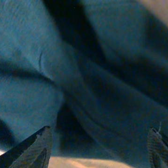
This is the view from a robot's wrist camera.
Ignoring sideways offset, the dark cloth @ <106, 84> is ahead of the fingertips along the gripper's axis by 4.6 centimetres.
